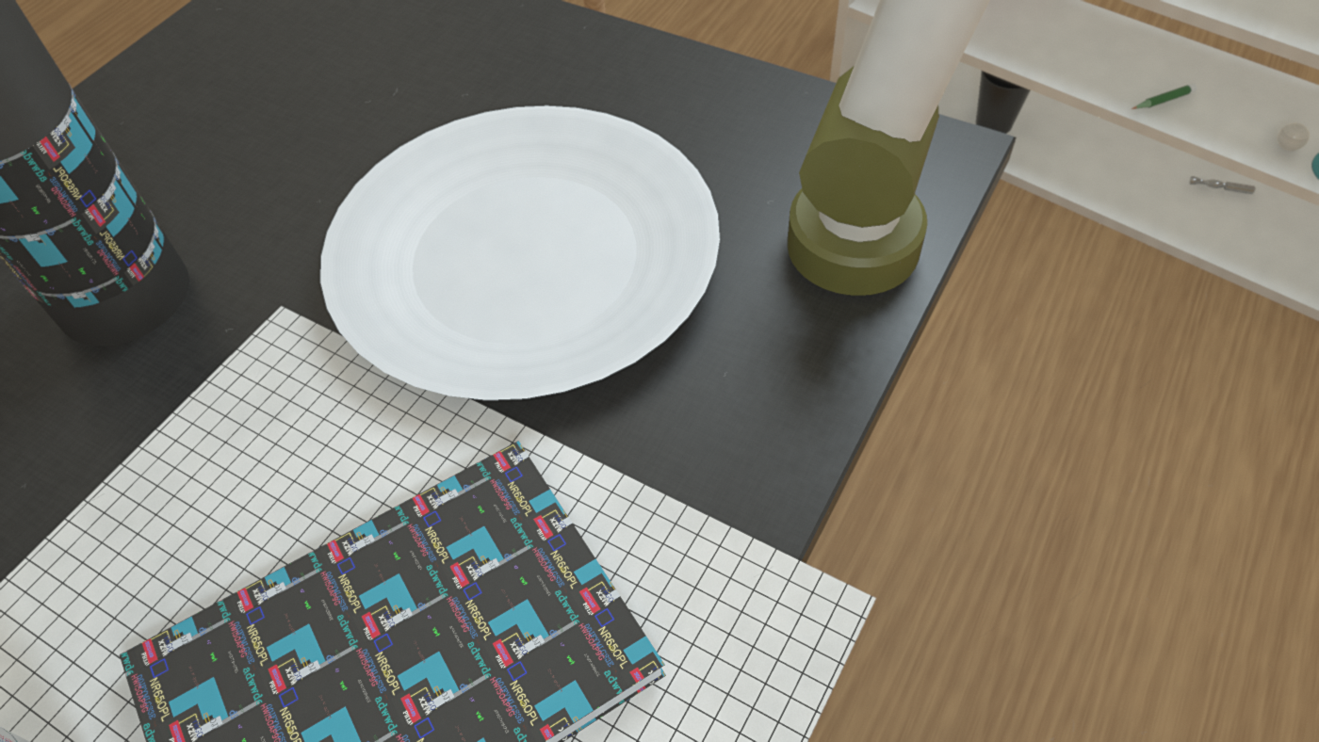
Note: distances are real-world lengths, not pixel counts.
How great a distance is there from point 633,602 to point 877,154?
0.282 m

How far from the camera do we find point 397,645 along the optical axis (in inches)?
19.73

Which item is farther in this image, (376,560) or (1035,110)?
(1035,110)

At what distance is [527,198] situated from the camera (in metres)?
0.709

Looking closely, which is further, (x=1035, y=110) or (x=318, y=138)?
(x=1035, y=110)

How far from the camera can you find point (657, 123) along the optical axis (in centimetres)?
75.7

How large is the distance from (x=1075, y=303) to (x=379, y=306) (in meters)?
1.099

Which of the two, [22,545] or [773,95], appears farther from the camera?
[773,95]

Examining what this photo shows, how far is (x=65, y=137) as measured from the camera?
549mm

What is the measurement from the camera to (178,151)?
761mm

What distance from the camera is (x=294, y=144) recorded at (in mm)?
760

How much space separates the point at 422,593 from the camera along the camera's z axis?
1.697 feet

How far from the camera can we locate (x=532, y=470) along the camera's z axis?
1.832 feet

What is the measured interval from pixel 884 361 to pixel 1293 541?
0.872 metres

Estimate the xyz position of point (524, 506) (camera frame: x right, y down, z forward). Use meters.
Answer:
(-0.075, 0.075, 0.545)

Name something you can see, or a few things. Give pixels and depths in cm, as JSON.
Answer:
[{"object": "book", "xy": [410, 631], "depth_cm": 50.5}]

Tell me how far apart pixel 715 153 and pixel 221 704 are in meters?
0.484

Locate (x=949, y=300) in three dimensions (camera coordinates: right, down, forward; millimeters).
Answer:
(420, -102, 1429)
